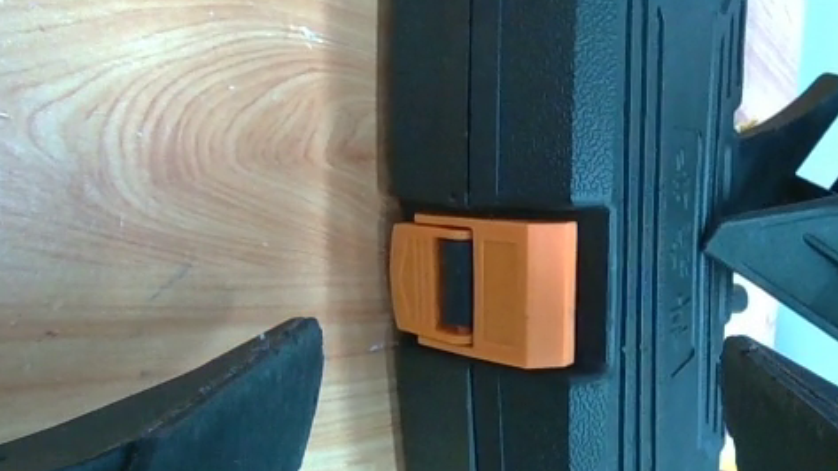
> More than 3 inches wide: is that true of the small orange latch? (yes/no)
No
